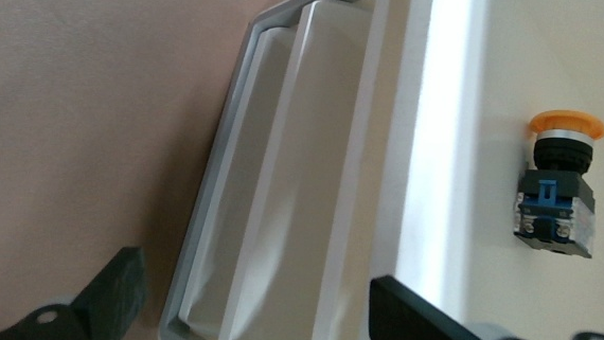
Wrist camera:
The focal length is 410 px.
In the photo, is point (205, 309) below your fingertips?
Yes.
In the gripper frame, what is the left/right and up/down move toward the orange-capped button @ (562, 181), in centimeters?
It's 15.2 cm right and 2.4 cm up in the gripper's frame.
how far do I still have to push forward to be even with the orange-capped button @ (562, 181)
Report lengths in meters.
0.051 m ahead.
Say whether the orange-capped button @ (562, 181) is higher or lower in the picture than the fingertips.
The orange-capped button @ (562, 181) is higher in the picture.
